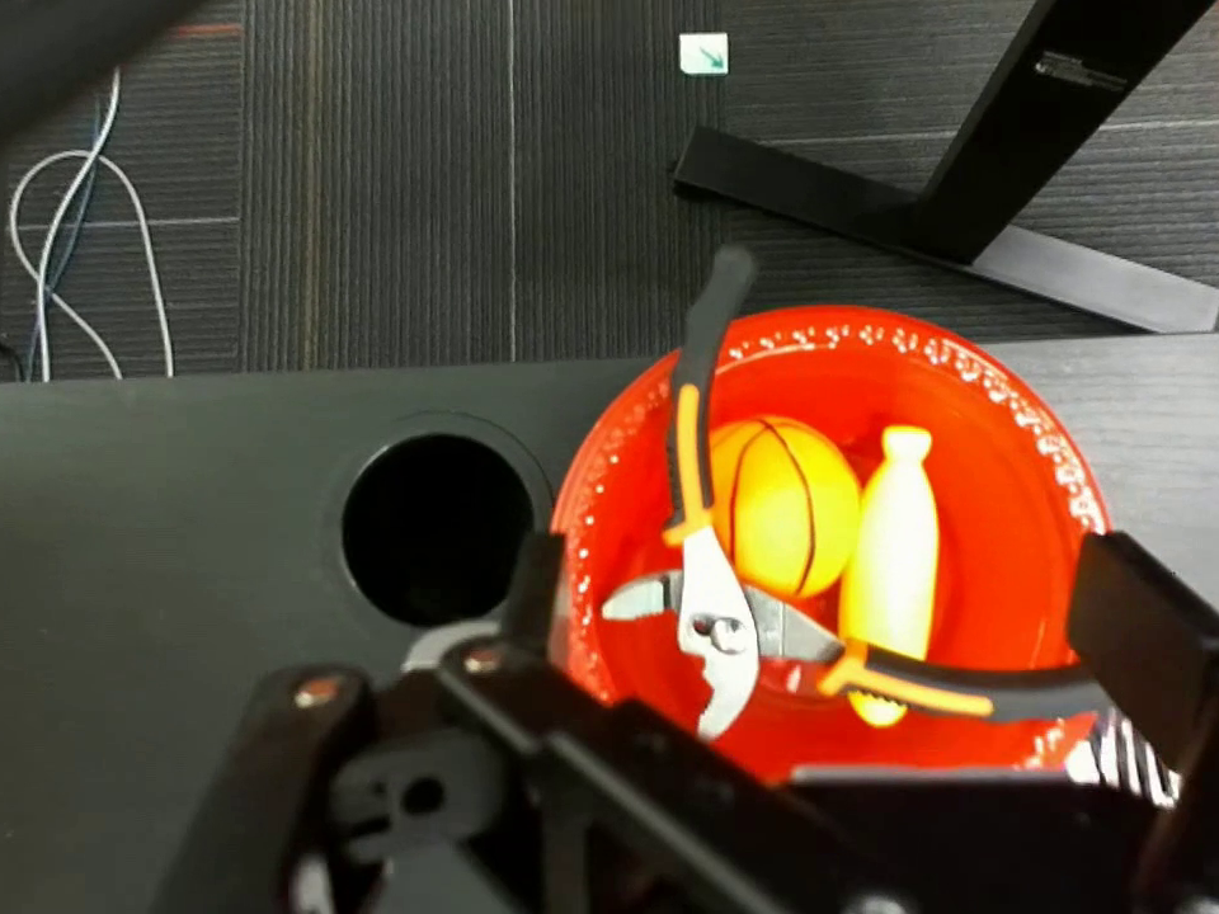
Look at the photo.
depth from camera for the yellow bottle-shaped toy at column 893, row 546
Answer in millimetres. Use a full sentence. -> From where the picture was taken, the yellow bottle-shaped toy at column 893, row 546 is about 292 millimetres away.
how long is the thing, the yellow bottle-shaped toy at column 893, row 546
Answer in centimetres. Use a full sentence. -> At its longest, the yellow bottle-shaped toy at column 893, row 546 measures roughly 7.0 centimetres.
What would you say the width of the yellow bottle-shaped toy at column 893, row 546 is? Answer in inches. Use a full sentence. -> The true width of the yellow bottle-shaped toy at column 893, row 546 is 1.1 inches.
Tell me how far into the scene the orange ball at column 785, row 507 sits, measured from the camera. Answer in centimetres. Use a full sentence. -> Along the camera's viewing axis, the orange ball at column 785, row 507 is 28.1 centimetres out.
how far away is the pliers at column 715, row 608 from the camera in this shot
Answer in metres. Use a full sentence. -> The estimated depth of the pliers at column 715, row 608 from the camera is 0.279 metres.
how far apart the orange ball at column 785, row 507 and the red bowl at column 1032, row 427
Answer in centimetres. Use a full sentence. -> The 3D distance between the orange ball at column 785, row 507 and the red bowl at column 1032, row 427 comes to 8.1 centimetres.
